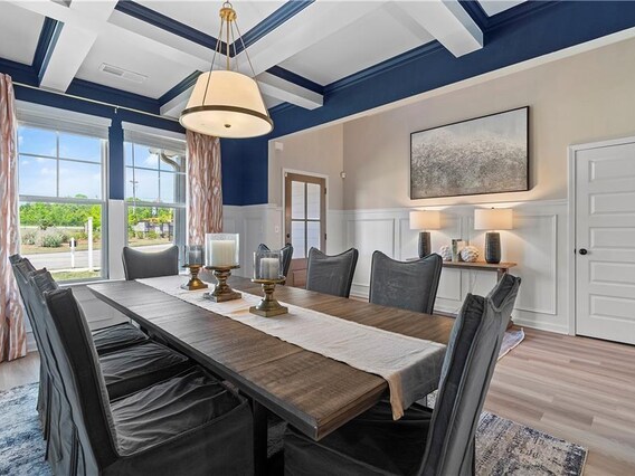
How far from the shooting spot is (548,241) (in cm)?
397

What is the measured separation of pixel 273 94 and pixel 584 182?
337 centimetres

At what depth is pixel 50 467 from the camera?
1.60 metres

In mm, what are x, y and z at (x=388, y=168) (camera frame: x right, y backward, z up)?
(1109, -5414, 1103)

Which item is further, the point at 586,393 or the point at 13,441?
the point at 586,393

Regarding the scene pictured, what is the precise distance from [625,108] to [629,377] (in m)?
2.55

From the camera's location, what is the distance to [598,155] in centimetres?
363

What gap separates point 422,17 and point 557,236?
2.98 m

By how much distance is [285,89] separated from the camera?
10.8ft

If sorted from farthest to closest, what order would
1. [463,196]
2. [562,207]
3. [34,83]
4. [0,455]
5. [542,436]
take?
[463,196] > [562,207] > [34,83] > [542,436] > [0,455]

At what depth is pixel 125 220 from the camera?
12.3 ft

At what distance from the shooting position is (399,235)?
5236 mm

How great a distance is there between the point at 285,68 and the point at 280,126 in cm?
109

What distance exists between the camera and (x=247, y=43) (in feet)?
8.62

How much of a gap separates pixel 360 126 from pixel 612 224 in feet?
11.8

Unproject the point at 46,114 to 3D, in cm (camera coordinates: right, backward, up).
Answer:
(-266, -322, 121)

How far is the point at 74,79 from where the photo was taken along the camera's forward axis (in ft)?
11.1

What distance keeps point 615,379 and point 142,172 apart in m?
4.93

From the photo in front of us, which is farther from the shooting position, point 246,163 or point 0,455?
point 246,163

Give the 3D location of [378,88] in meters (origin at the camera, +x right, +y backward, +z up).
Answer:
(0.56, -3.20, 1.39)

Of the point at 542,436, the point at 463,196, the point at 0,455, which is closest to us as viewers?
the point at 0,455

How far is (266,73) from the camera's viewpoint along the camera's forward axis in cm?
313

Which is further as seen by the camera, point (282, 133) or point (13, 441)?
point (282, 133)
